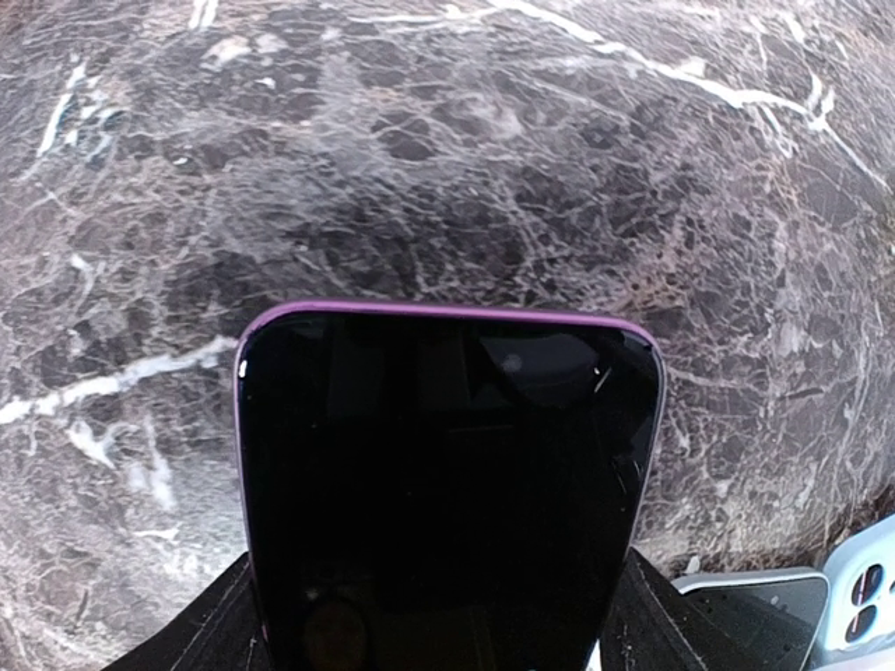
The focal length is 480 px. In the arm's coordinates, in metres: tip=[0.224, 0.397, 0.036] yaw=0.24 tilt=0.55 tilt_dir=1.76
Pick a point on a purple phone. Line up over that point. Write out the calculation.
Purple phone: at (386, 558)
Going straight down, the gripper lands at: (436, 580)
Error right in the picture ≈ -0.010 m
Error up in the picture ≈ 0.009 m
Picture right, in the arm's axes = (cos(yaw), sin(yaw)) = (cos(0.24), sin(0.24)) = (0.971, 0.238)
Picture up, in the arm's axes = (-sin(yaw), cos(yaw)) = (-0.238, 0.971)
Move = error right × picture right + error up × picture up = -0.010 × (0.971, 0.238) + 0.009 × (-0.238, 0.971) = (-0.012, 0.006) m
New position = tip + move = (0.224, 0.397) + (-0.012, 0.006) = (0.212, 0.403) m
Length of the move = √((-0.012)² + 0.006²) = 0.013 m
Lined up already (within 0.02 m)? 0.013 < 0.02, so yes
